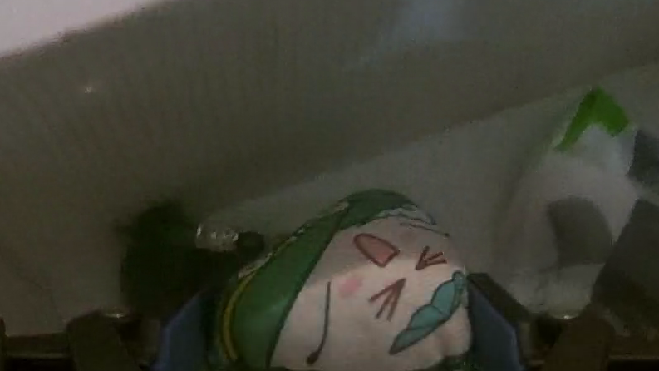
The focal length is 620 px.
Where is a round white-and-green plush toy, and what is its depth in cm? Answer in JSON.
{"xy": [359, 303], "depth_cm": 12.9}
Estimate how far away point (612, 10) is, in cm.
18.4
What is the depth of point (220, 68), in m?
0.136
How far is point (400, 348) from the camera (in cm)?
12.7
